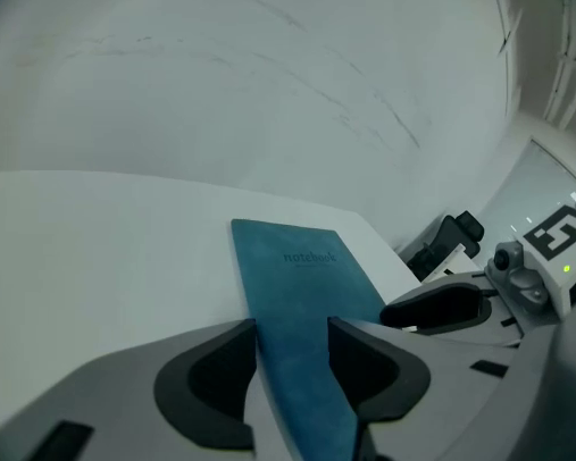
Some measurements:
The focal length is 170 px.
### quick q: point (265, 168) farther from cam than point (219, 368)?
Yep.

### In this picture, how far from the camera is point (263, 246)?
Around 13.9 cm.

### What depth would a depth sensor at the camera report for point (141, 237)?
Around 11.7 cm.

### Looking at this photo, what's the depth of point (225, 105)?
Around 30.5 cm.

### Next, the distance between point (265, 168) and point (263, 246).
Around 35.8 cm.

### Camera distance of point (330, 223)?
Around 29.3 cm.

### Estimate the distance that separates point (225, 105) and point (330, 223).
Around 32.3 cm.

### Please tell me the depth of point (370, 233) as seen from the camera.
Around 35.5 cm.

